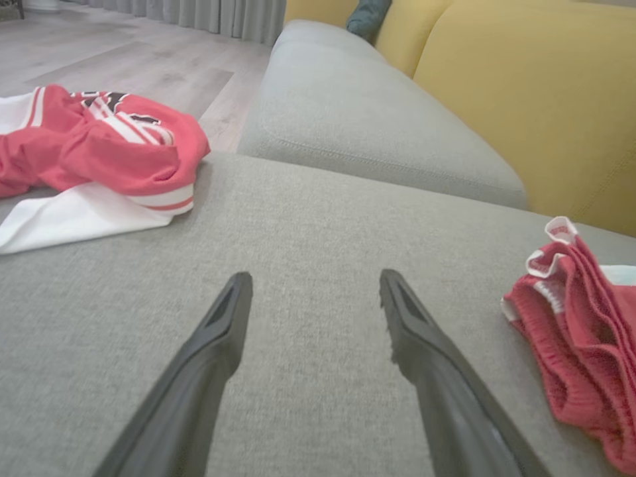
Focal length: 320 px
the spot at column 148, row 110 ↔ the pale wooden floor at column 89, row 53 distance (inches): 82.6
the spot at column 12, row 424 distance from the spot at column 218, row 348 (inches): 4.7
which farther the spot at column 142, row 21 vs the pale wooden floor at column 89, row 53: spot at column 142, row 21
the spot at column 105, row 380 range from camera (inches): 5.5
